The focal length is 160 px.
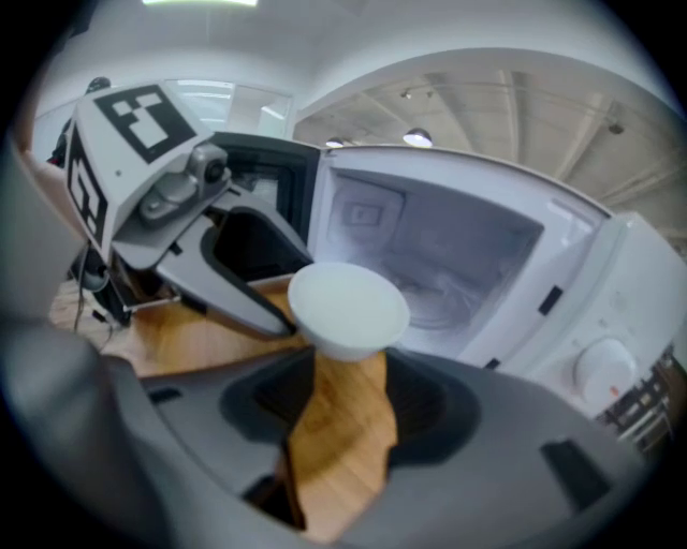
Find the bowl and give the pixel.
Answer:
[346,310]

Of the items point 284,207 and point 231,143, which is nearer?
point 231,143

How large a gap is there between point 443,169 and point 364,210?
0.267 metres

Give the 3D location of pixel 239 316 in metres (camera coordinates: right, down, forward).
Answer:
(-0.063, 0.027, 0.083)

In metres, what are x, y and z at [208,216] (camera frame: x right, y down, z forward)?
(-0.106, -0.042, 0.098)

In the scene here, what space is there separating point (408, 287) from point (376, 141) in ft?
17.806

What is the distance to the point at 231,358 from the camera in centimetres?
16.2

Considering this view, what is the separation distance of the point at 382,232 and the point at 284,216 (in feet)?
0.895

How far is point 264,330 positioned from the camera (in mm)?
92

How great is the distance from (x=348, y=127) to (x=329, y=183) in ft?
17.568

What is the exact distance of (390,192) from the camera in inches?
14.34

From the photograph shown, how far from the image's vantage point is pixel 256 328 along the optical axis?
89 mm

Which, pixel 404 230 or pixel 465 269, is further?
pixel 404 230

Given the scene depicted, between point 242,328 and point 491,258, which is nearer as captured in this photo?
point 242,328

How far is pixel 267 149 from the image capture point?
0.596ft

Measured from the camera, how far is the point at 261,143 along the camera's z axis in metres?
0.171

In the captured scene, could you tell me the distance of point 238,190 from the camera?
121mm

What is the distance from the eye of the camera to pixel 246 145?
162 mm
